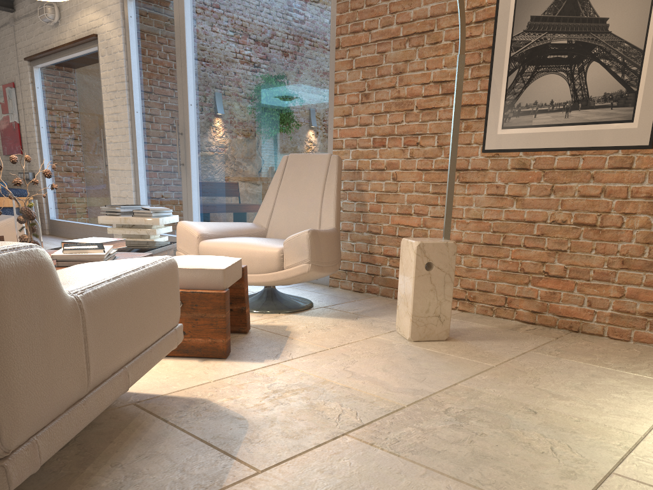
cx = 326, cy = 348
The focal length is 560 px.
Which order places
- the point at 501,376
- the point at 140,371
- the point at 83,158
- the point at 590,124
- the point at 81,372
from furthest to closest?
the point at 83,158 > the point at 590,124 > the point at 501,376 > the point at 140,371 > the point at 81,372

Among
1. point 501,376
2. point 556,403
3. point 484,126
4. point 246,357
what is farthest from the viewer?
point 484,126

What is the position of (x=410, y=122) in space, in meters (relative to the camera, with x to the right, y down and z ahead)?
(0.55, -1.49, 3.65)

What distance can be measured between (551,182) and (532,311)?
0.74 metres

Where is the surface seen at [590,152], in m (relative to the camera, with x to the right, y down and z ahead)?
(1.40, -1.04, 2.95)

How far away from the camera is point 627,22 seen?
271 centimetres

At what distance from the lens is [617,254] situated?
9.69 ft

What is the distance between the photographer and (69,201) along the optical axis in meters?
7.55

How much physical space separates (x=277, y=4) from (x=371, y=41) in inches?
44.7

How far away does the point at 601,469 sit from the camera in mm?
1610

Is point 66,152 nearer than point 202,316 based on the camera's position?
No

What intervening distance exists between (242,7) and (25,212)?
290 centimetres

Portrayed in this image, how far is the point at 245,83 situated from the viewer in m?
4.78

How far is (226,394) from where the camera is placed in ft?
6.92

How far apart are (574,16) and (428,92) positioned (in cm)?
92

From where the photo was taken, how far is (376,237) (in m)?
4.01

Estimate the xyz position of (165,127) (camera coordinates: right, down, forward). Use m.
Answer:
(-1.65, -2.27, 5.71)

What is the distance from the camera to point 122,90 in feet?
19.5

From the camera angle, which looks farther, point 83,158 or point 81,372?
point 83,158

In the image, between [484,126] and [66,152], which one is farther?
[66,152]

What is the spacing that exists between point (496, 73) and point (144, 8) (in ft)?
13.5

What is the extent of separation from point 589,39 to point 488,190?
89cm

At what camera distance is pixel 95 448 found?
1.65 meters
